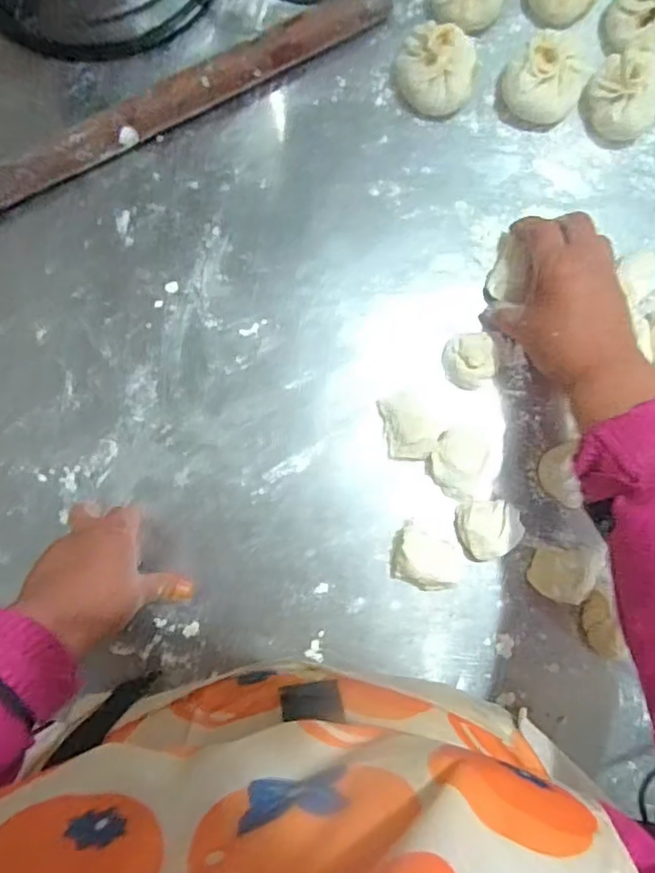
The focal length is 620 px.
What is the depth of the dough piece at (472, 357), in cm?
50.9
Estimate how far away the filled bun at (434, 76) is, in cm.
49.3
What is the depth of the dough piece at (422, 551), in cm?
50.8
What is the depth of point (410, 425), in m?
0.498
